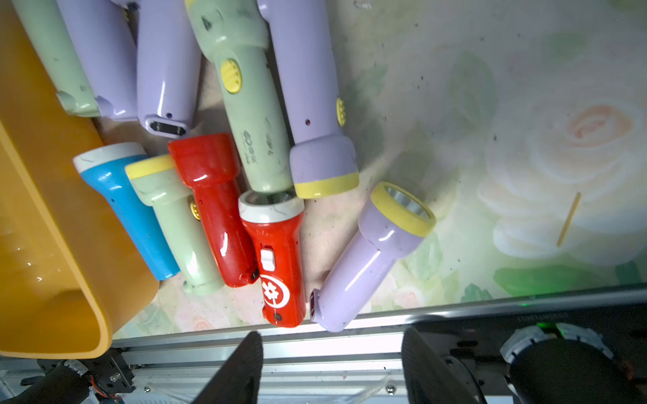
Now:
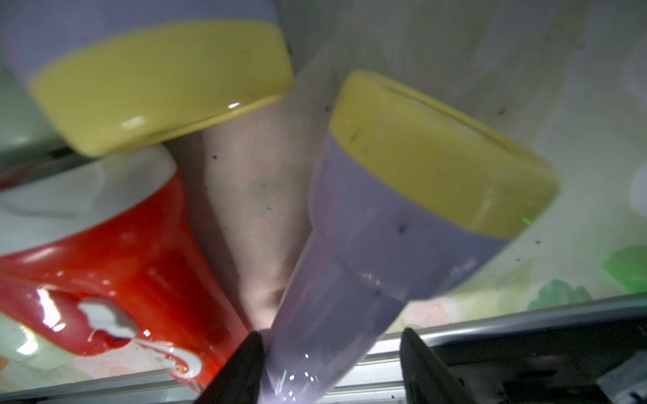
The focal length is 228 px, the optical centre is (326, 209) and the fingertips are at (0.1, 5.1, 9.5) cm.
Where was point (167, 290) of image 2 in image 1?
[288, 254]
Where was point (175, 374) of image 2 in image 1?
[271, 305]
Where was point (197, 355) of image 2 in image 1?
[289, 292]
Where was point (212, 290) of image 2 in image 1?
[300, 262]
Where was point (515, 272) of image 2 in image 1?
[451, 277]
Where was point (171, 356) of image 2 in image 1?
[278, 289]
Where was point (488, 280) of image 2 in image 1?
[438, 280]
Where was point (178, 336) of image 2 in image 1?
[287, 277]
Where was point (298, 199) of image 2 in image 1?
[347, 224]
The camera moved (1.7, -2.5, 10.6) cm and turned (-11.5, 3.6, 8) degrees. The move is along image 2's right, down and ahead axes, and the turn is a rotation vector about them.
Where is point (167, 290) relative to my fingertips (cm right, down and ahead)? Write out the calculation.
Same point in image 1: (288, 254)
Lens distortion: small
With the camera's turn undone = (288, 254) rotated by (11.5, -3.6, -8) degrees = (278, 214)
Parallax in x = 278 − 167 = 111 px
Pixels from centre = 278 − 326 = -48 px
Depth = (focal length × move right − pixels from centre × move ahead) ÷ parallax = (228 × 1.7 − (-48) × 10.6) ÷ 111 = (387.6 − (-508.8)) ÷ 111 = 896.4 ÷ 111 = 8.1 cm
Right of the camera ≈ -5.7 cm
Down from the camera ≈ 2.7 cm
Offset = (right, down, depth) − fingertips = (-5.7, 2.7, 8.1) − (0.1, 5.1, 9.5) = (-5.8, -2.4, -1.4) cm
Would closing now pinch that exact spot? no
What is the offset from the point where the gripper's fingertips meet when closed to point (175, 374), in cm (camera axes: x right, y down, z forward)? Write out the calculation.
Same point in image 1: (271, 305)
Lens distortion: small
With the camera's turn undone = (271, 305) rotated by (11.5, -3.6, -8) degrees = (270, 263)
Parallax in y = 263 − 374 = -111 px
Pixels from centre = 263 − 209 = 54 px
Depth = (focal length × move down − pixels from centre × move ahead) ÷ parallax = (228 × (-2.5) − 54 × 10.6) ÷ (-111) = (-570 − 572.4) ÷ (-111) = -1142.4 ÷ (-111) = 10.3 cm
Right of the camera ≈ -6.9 cm
Down from the camera ≈ 7.0 cm
Offset = (right, down, depth) − fingertips = (-6.9, 7.0, 10.3) − (0.1, 5.1, 9.5) = (-7.0, 1.9, 0.8) cm
Would closing now pinch that exact spot? no
